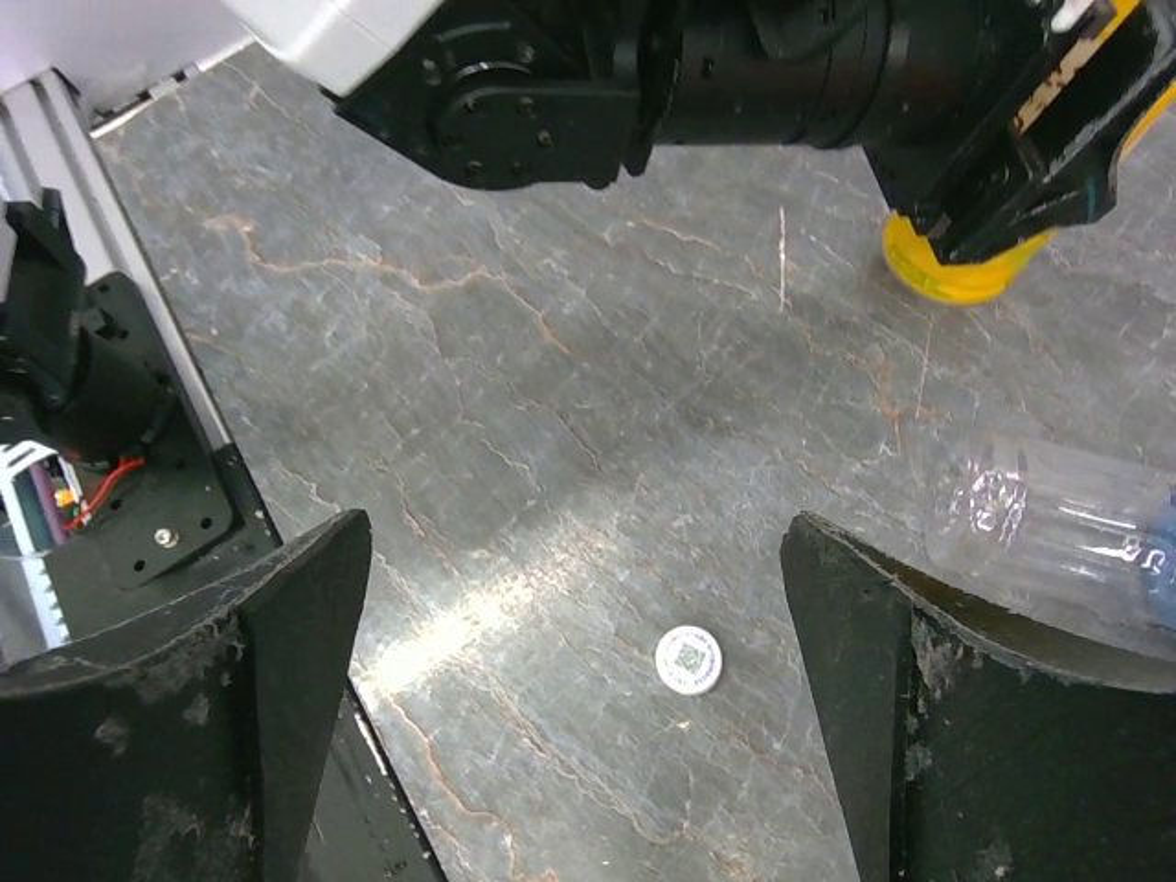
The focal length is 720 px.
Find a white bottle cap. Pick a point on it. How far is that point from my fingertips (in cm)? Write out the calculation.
Where the fingertips would meet: at (574, 528), depth ≈ 14.9 cm
White bottle cap: at (688, 656), depth ≈ 32.2 cm
Forward = object depth - fingertip depth = 32.2 - 14.9 = 17.3 cm
Right of the fingertips ≈ 4.8 cm
Down from the fingertips ≈ 7.8 cm
Straight-line distance = sqrt(forward^2 + right^2 + down^2) = sqrt(17.3^2 + 4.8^2 + 7.8^2) = 19.6 cm
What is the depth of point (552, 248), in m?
0.421
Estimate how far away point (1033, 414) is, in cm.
35.3
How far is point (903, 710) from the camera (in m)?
0.095
